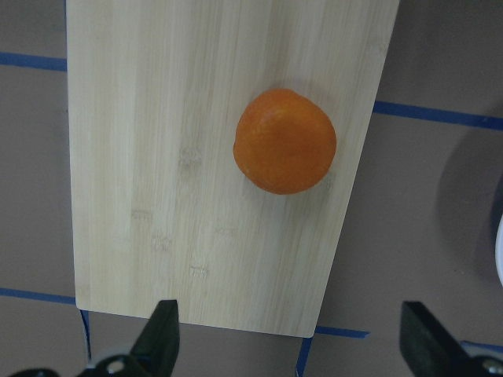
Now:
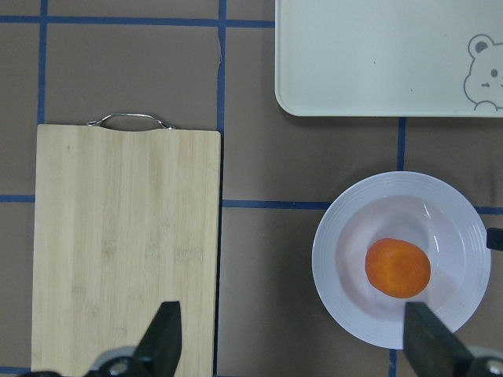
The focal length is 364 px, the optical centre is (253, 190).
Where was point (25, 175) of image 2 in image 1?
[44, 20]
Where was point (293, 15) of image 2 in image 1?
out of view
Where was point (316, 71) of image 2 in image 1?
out of view
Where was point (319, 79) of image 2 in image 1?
out of view
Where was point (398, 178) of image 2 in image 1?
out of view
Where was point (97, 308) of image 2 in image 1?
[169, 240]
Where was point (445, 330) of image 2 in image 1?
on the gripper
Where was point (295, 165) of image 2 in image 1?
out of view
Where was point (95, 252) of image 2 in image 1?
[168, 164]
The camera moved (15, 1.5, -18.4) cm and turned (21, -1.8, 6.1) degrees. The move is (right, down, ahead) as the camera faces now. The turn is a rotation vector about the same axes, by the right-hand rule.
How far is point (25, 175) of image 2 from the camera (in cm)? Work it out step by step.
In image 1: (44, 20)
Lens distortion: small
Corrected for the turn = (44, 20) rotated by (-21, 1.8, -6.1) degrees = (67, 185)
Disparity in x = 67 - 25 = 42 px
Pixels from centre = 67 - 253 = -186 px
Depth = (focal length × move right - pixels from centre × move ahead) / disparity = (364 × 15 - (-186) × (-18.4)) / 42 = (5460 - 3422.4) / 42 = 2037.6 / 42 = 48.5 cm
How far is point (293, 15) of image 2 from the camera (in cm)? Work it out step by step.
In image 1: out of view, so can't triangulate
Estimated depth ≈ 47.9 cm
